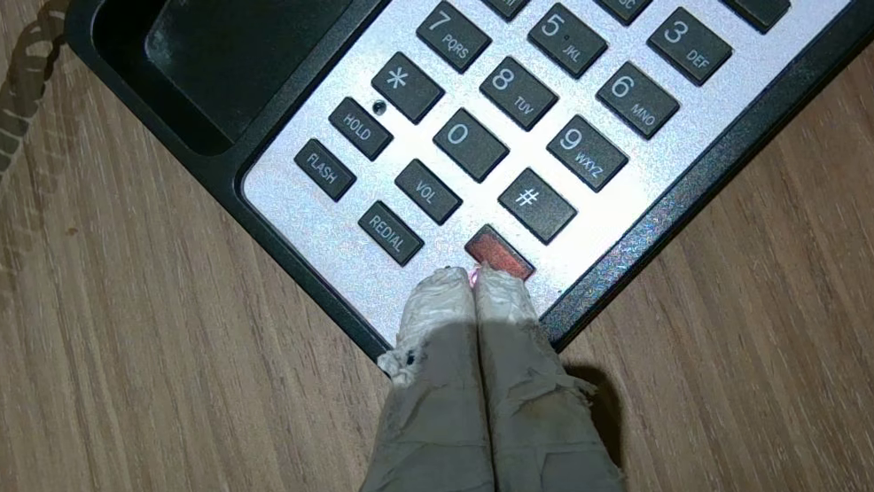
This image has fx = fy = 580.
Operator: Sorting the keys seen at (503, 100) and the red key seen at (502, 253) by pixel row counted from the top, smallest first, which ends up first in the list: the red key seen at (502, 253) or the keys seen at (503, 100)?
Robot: the keys
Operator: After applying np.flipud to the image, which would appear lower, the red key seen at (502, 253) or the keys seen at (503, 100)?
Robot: the keys
